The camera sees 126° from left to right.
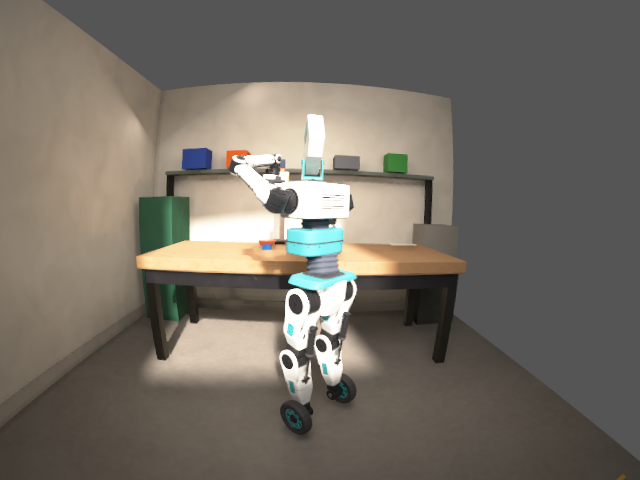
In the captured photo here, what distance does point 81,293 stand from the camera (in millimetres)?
1763

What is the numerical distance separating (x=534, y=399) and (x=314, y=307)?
1.689 metres

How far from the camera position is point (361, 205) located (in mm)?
3198

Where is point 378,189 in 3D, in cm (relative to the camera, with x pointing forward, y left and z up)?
(318.7, -65.8, 56.8)

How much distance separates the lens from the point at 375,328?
9.249 feet

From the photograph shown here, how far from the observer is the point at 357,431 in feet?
4.467

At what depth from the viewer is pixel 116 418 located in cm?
118.2

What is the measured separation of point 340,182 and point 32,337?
3180 mm

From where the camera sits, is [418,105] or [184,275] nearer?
[184,275]

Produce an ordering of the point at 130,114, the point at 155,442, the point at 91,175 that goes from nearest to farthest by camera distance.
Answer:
the point at 155,442
the point at 91,175
the point at 130,114

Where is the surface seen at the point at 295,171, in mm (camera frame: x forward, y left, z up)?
(2938, 253, 708)

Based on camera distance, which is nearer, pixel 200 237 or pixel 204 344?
pixel 204 344

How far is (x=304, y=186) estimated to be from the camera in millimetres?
1225

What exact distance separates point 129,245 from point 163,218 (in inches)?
19.31

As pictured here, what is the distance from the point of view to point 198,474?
957mm

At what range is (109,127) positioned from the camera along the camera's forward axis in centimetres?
201.9

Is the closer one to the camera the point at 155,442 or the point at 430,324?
the point at 155,442

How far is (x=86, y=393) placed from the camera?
4.274 feet

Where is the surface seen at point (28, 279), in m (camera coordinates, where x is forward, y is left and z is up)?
(1.190, 1.890, -0.256)

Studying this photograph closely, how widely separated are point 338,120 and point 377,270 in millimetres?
1944

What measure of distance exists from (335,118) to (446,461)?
10.555ft

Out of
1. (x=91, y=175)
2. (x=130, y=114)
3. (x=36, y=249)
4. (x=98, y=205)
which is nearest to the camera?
(x=36, y=249)

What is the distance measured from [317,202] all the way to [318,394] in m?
1.268
